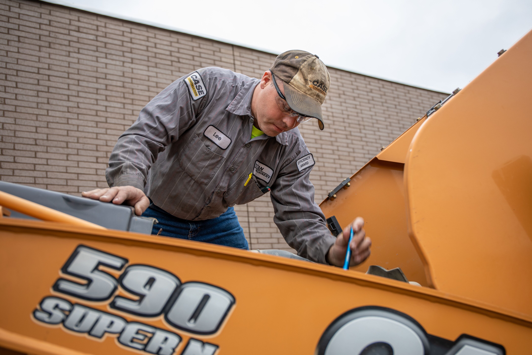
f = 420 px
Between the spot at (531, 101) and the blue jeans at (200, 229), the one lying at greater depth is the blue jeans at (200, 229).
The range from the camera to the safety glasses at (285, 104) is 1169 millimeters.
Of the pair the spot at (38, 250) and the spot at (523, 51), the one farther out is the spot at (523, 51).
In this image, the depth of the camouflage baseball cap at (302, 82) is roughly 1155 millimeters.
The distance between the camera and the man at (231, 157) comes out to 1286 millimeters.
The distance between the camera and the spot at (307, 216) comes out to 1293 millimeters.
